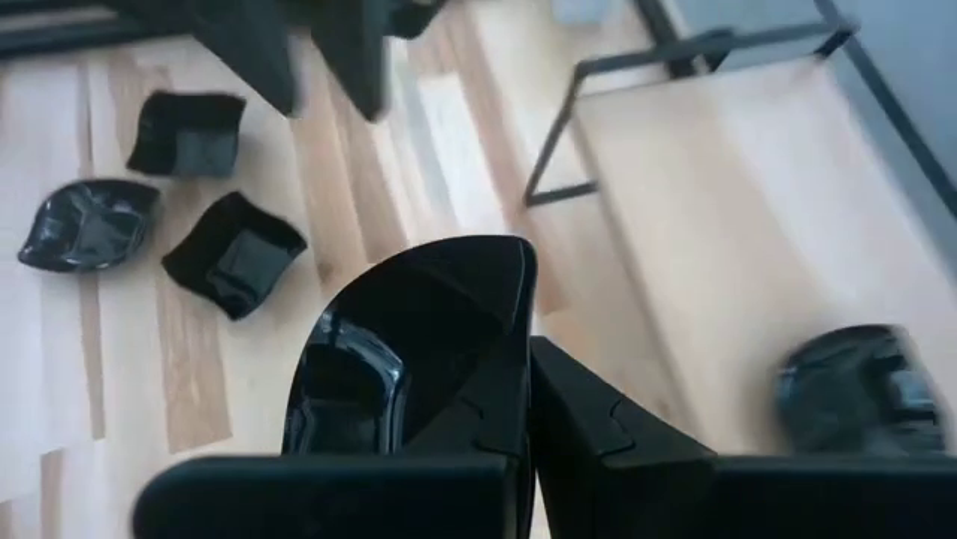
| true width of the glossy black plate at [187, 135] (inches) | 3 |
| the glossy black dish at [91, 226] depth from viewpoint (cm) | 39 |
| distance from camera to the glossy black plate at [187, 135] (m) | 0.42 |
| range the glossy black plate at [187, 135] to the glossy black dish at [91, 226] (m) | 0.11 |
